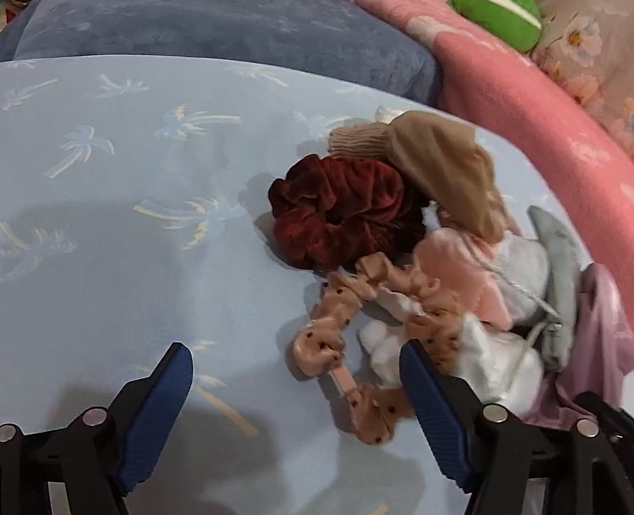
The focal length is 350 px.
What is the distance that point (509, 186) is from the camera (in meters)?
0.304

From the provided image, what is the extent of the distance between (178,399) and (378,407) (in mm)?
73

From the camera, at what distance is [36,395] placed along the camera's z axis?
9.5cm

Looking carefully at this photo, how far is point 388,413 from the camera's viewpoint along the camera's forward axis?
122 mm

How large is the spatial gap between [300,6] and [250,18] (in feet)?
0.663

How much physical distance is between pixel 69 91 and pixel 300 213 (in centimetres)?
22.2

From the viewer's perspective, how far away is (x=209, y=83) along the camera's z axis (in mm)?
245

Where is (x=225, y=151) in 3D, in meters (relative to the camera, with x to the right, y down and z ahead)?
(-0.056, -0.065, 0.202)

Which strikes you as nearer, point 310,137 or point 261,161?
point 261,161

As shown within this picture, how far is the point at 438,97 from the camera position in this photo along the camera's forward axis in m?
0.612

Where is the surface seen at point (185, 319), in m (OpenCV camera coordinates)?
(-0.055, 0.026, 0.136)

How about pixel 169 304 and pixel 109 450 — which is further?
pixel 169 304

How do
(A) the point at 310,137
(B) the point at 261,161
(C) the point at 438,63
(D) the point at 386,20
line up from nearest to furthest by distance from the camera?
(B) the point at 261,161 → (A) the point at 310,137 → (C) the point at 438,63 → (D) the point at 386,20

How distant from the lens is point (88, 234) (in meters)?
0.143

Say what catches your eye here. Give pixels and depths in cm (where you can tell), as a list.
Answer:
- dark red velvet scrunchie (340, 212): 15.4 cm
- pink blanket (599, 155)
- tan dotted scrunchie (346, 329)
- green plush (498, 3): 77.1 cm
- blue-grey cushion (205, 26): 34.3 cm
- light blue palm-print sheet (63, 235): 13.7 cm

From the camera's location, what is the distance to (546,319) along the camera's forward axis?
14.3 centimetres

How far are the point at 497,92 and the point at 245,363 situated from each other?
58.1cm

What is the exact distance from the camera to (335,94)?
0.948 ft
